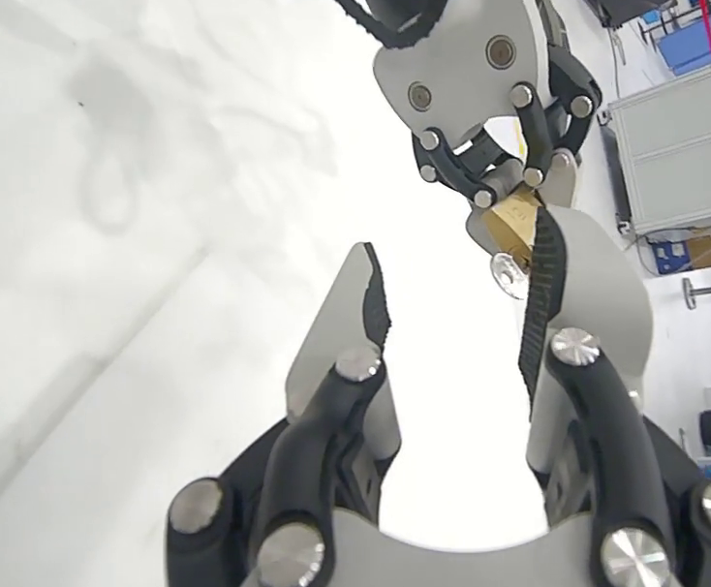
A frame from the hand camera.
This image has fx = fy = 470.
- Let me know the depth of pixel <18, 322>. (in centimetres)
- Approx. 25.0 cm
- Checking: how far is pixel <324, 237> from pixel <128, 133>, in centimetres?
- Approx. 14.9 cm
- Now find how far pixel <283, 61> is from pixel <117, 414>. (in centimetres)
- Approx. 27.8 cm
